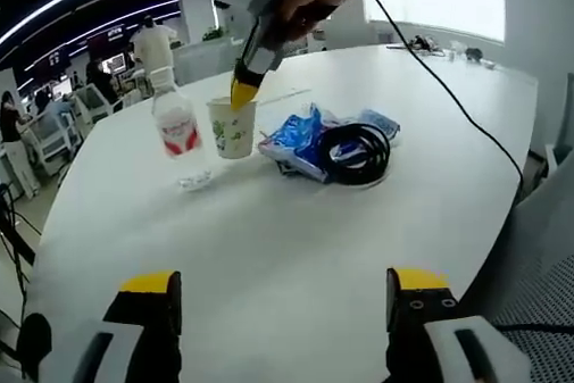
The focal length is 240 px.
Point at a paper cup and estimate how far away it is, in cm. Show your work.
Location: (232, 126)
Opposite edges: (211, 127), (252, 127)
Apparent size = 252 - 211 = 41 px
Real size ≈ 5.7 cm
Distance from the camera = focal length · real size / apparent size = 240 · 5.7 / 41 = 33.4 cm
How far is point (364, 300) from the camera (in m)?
0.175
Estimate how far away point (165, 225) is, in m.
0.281
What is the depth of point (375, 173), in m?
0.303
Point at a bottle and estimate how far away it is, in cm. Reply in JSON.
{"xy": [174, 113], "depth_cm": 27.3}
